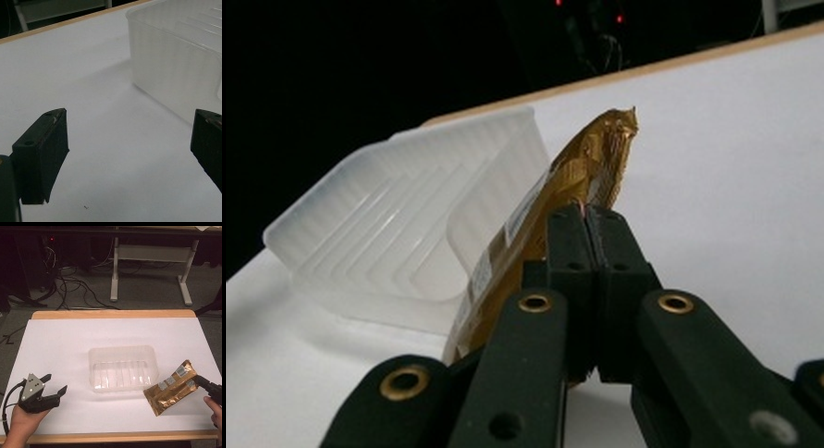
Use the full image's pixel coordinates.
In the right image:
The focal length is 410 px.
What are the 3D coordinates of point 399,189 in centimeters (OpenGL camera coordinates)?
(-11.9, 3.3, -39.4)

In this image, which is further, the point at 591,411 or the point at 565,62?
the point at 565,62

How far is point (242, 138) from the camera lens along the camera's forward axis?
1.157 meters

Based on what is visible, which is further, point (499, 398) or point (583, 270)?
point (583, 270)

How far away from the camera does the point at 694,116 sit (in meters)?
0.350

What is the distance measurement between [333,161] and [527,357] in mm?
1457

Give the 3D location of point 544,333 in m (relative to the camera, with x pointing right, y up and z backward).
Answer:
(0.003, -0.017, -0.065)

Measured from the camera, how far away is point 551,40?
159.7 centimetres

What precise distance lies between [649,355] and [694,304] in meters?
0.012

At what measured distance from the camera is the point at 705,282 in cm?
22.0

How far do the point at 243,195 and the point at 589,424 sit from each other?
4.187ft

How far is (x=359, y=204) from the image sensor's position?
0.402m

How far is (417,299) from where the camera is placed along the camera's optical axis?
0.812 ft

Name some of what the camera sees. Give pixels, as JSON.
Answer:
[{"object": "pouch", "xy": [602, 148]}, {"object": "container", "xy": [404, 215]}]

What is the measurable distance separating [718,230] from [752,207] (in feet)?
0.083

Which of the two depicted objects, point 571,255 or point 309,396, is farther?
point 309,396

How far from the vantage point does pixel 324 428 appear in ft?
0.911

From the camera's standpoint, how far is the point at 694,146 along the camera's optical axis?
31.8 centimetres
